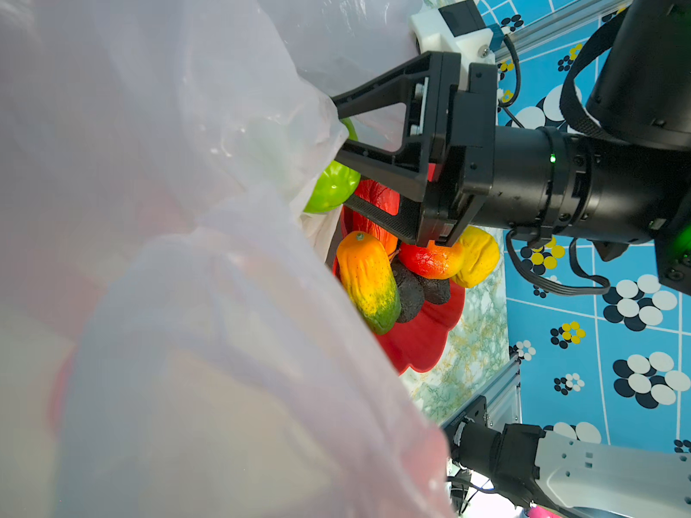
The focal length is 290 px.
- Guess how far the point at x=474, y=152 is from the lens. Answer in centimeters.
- 11.9 cm
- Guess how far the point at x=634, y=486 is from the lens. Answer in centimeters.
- 26.8 cm
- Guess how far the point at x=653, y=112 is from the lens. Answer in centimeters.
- 10.0 cm
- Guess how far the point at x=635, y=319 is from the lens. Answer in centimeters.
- 53.5 cm
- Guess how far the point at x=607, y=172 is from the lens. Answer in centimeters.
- 12.1 cm
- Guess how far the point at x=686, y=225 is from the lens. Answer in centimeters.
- 11.3 cm
